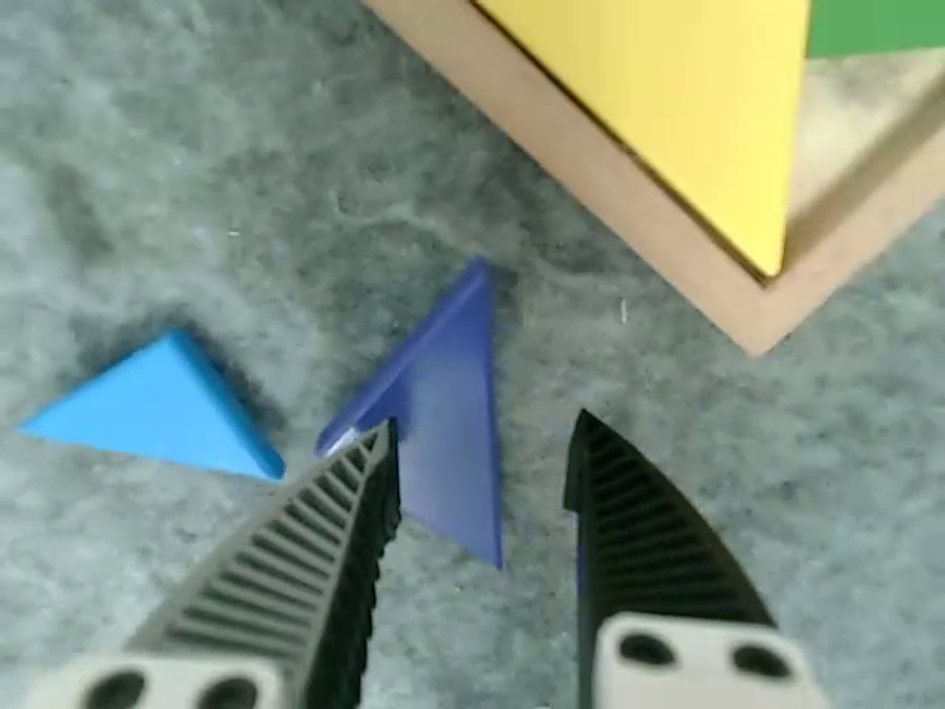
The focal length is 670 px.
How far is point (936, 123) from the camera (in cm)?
10.6
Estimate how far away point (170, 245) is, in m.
0.121
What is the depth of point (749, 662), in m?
0.075
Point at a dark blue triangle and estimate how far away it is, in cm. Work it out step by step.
Location: (440, 421)
Opposite edges: (334, 418), (495, 412)
Apparent span = √((495 − 334)² + (418 − 412)²) = 161 px
True span ≈ 3.2 cm
Distance from the camera = focal length × true span ÷ apparent span = 670 × 3.2 ÷ 161 = 13.3 cm
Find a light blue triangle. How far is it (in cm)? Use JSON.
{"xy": [155, 418], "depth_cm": 12.6}
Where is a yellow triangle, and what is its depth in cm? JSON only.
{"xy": [679, 104], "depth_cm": 10.1}
